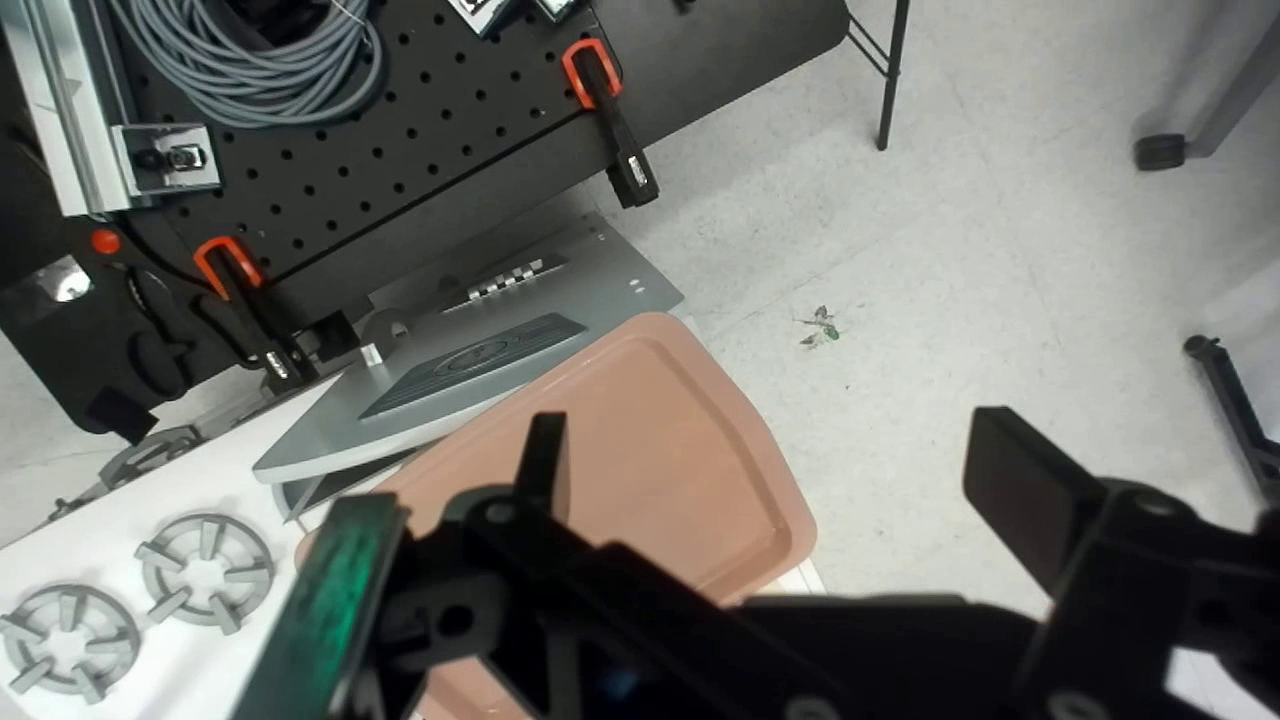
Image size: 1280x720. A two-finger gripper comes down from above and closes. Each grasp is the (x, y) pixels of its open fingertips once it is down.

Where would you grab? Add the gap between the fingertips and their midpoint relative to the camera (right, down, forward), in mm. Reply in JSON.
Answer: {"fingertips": [[586, 130], [635, 113]], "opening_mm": 33, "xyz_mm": [-17, -154, 474]}

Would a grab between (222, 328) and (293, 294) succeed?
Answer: Yes

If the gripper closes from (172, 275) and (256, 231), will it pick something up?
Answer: No

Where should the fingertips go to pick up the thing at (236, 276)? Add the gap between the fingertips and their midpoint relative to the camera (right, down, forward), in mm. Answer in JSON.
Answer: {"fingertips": [[234, 324], [282, 299]], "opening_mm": 36, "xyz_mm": [-249, -31, 481]}

